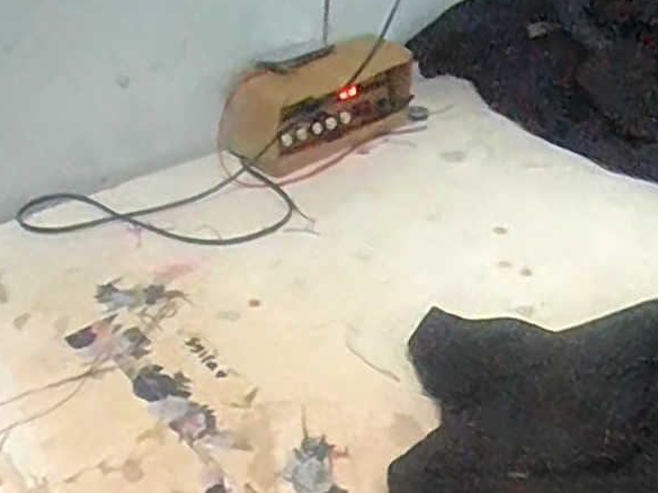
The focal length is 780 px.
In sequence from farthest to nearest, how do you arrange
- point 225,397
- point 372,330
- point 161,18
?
point 161,18 → point 372,330 → point 225,397

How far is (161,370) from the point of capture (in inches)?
20.16

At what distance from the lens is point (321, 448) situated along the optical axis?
0.46 m

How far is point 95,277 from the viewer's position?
23.22 inches

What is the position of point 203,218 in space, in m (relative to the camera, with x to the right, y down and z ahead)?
(-0.106, -0.023, 0.655)

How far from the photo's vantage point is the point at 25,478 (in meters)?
0.44

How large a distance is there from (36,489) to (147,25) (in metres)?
0.40

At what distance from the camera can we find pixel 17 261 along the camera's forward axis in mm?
606

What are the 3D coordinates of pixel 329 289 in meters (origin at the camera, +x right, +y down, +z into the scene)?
(0.000, 0.032, 0.576)

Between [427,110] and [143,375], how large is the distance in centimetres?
45.1

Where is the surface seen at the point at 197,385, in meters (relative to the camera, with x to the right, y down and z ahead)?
(-0.085, 0.090, 0.505)

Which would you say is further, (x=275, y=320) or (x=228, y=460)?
(x=275, y=320)

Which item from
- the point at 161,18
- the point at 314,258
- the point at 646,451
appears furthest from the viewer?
the point at 161,18

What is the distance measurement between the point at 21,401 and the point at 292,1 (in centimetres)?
48.9

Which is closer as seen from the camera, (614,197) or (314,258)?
(314,258)

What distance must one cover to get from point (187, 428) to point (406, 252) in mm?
232

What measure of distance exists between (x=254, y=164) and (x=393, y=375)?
0.27 metres

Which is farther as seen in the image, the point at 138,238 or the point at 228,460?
the point at 138,238

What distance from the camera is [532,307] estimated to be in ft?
1.87

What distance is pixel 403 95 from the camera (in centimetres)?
76.0

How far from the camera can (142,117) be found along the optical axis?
727 millimetres

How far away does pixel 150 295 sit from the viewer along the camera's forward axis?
1.896ft

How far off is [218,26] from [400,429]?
0.44 metres
